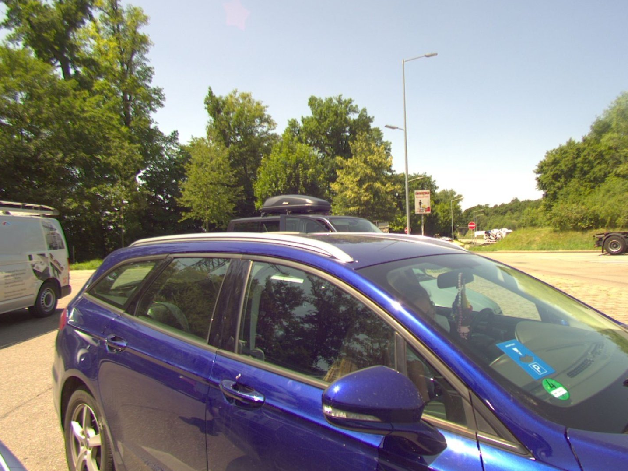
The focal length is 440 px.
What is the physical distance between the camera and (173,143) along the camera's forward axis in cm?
4414

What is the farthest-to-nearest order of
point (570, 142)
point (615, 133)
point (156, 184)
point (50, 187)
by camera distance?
point (570, 142) > point (615, 133) > point (156, 184) > point (50, 187)

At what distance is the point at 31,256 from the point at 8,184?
20.7 meters

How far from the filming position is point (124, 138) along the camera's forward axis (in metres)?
32.5

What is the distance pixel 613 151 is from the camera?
44.4 meters

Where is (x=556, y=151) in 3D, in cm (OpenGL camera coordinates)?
(2778, 932, -4824)

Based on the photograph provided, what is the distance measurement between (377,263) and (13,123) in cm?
3280

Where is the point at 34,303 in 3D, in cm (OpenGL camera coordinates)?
(-509, -121, -833)

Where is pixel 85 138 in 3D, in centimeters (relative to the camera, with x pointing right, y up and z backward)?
(-1427, 592, -2837)

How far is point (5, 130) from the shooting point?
25.2 meters

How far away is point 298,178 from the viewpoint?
35.1m

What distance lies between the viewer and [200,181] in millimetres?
31422

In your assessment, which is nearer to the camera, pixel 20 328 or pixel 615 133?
pixel 20 328

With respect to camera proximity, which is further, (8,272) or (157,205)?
(157,205)

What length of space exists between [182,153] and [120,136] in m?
10.7

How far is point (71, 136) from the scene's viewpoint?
30.8 m

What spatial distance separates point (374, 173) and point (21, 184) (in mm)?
20686

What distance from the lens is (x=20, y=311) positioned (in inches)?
332

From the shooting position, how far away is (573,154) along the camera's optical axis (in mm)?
44461

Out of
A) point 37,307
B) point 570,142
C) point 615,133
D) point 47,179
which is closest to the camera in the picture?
point 37,307

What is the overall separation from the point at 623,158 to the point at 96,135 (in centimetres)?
4805

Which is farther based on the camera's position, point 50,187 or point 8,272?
point 50,187

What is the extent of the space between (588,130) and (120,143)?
2244 inches
